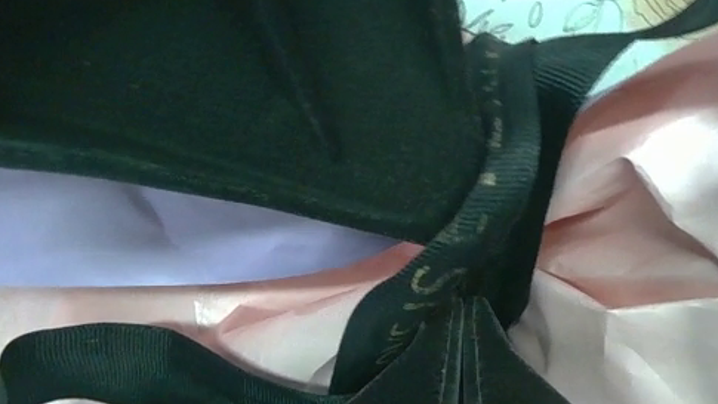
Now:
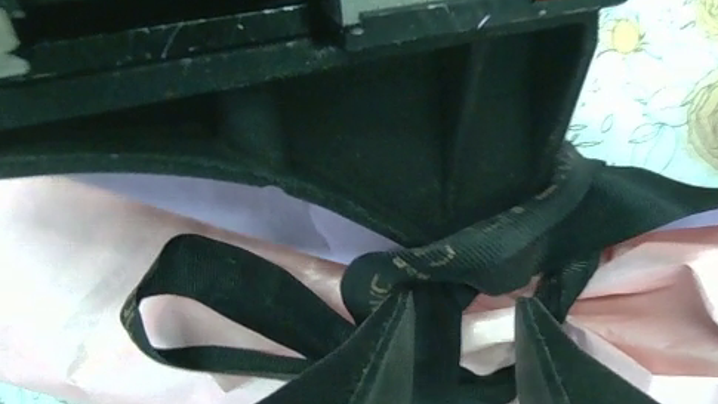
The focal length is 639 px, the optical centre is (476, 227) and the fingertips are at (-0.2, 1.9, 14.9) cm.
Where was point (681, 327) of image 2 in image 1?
[643, 243]
